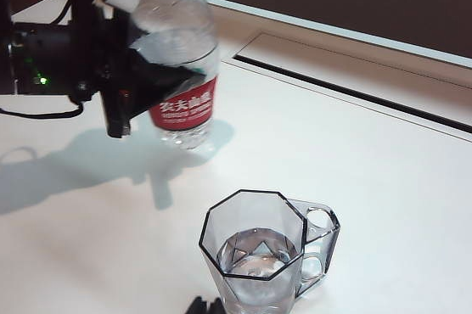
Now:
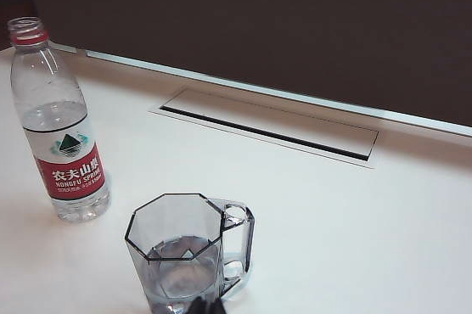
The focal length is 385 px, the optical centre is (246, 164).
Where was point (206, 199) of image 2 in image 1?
[286, 201]
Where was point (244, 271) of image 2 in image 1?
[324, 272]
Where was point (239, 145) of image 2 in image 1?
[320, 107]
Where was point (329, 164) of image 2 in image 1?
[427, 136]
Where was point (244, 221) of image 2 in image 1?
[329, 232]
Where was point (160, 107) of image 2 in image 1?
[234, 56]
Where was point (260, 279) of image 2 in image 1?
[339, 277]
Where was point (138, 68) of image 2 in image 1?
[212, 5]
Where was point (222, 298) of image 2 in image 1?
[297, 294]
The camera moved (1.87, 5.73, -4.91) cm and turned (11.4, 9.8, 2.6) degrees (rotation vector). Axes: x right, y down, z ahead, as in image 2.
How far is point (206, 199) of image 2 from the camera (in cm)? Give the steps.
In image 1: (286, 201)
Lens distortion: small
Corrected for the turn = (286, 201) rotated by (-11.4, -9.8, -2.6) degrees = (224, 280)
Parallax in y = 280 - 199 = 81 px
Pixels from centre = 280 - 164 = 116 px
Depth = (focal length * move down - pixels from centre * move ahead) / parallax = (385 * 5.73 - 116 * (-4.91)) / 81 = (2206.05 - (-569.56)) / 81 = 2775.61 / 81 = 34.3 cm
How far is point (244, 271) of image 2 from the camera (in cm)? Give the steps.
In image 1: (324, 272)
Lens distortion: small
Corrected for the turn = (324, 272) rotated by (-11.4, -9.8, -2.6) degrees = (267, 355)
Parallax in y = 355 - 271 = 84 px
Pixels from centre = 355 - 164 = 191 px
Depth = (focal length * move down - pixels from centre * move ahead) / parallax = (385 * 5.73 - 191 * (-4.91)) / 84 = (2206.05 - (-937.81)) / 84 = 3143.86 / 84 = 37.4 cm
